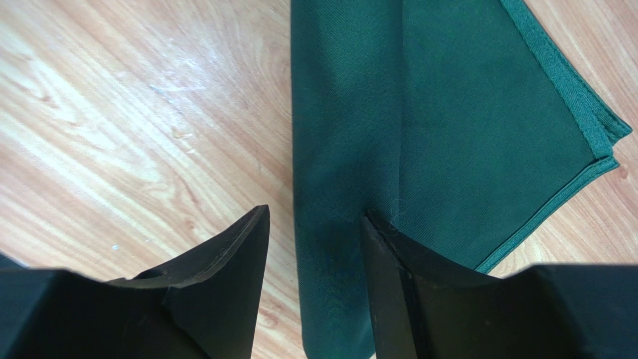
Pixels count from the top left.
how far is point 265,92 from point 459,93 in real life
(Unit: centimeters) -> 9.9cm
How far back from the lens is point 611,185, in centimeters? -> 18.6cm
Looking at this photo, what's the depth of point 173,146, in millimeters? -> 159mm
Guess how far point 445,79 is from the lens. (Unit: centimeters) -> 16.2cm
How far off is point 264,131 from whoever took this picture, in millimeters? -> 161mm
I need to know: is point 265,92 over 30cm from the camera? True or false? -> false
